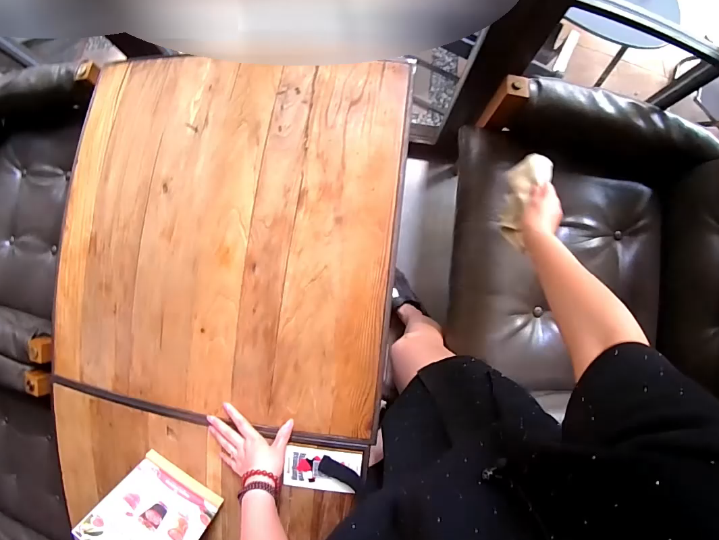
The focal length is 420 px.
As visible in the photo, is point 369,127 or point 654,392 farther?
point 369,127

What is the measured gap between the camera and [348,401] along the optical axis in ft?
1.96

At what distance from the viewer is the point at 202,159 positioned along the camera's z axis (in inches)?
24.48

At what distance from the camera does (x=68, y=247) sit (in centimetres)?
62.0

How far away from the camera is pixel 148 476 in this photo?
0.55 metres

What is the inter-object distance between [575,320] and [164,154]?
64.9cm

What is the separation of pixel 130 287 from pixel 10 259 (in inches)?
24.19

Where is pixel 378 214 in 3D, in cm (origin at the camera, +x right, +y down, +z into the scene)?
(2.8, -8.2, 61.3)

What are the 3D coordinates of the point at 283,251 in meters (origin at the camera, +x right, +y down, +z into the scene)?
(-0.113, -0.027, 0.611)

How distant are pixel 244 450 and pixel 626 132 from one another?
3.105 feet

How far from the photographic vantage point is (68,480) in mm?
604

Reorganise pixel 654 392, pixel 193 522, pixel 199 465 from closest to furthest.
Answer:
pixel 654 392 → pixel 193 522 → pixel 199 465

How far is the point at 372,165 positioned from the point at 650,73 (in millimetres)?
1798

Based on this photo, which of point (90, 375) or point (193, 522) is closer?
point (193, 522)

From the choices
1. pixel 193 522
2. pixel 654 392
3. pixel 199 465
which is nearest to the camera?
pixel 654 392

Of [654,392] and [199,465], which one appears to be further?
[199,465]

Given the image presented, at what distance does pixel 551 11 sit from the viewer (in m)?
0.50

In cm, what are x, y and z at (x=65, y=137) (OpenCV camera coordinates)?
(-86.9, -39.1, 95.5)

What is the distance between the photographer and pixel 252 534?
0.41 meters

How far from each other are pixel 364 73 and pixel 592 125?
482 mm

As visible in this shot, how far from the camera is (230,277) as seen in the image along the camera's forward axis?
0.61 meters

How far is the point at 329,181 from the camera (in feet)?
2.03

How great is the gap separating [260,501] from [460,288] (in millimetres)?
594
